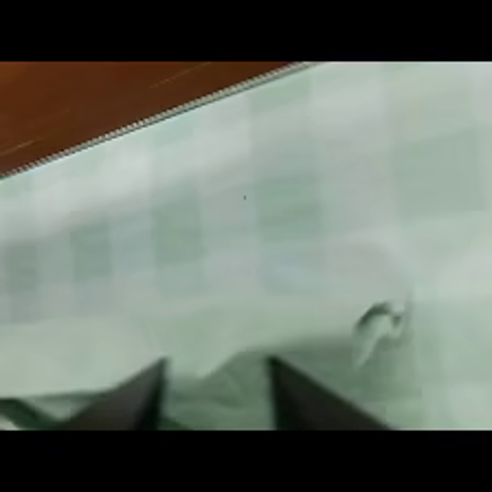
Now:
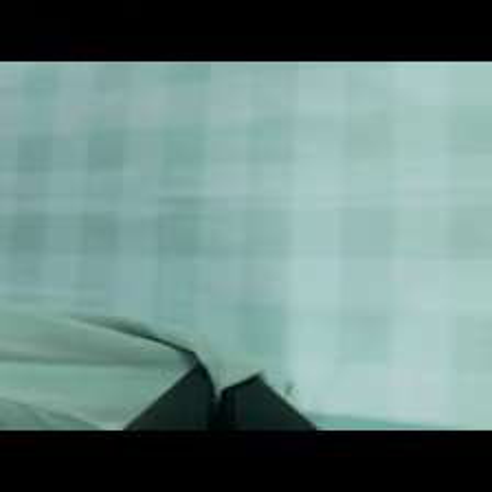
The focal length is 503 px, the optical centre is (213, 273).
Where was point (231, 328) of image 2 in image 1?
out of view
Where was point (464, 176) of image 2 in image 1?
out of view
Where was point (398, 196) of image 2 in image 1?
out of view
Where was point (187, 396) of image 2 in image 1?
on the gripper
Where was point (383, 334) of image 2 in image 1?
out of view
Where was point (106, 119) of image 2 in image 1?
[104, 314]
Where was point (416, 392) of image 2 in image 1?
out of view
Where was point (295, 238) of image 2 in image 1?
out of view
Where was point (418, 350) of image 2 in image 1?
out of view
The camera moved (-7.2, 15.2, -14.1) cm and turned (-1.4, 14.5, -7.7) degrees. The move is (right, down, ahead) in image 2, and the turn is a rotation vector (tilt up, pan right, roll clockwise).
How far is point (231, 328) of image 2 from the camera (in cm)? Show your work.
Same point in image 1: out of view, so can't triangulate
Estimated depth: about 41.9 cm
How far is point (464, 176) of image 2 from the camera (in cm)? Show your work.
Same point in image 1: out of view, so can't triangulate
Estimated depth: about 38.0 cm
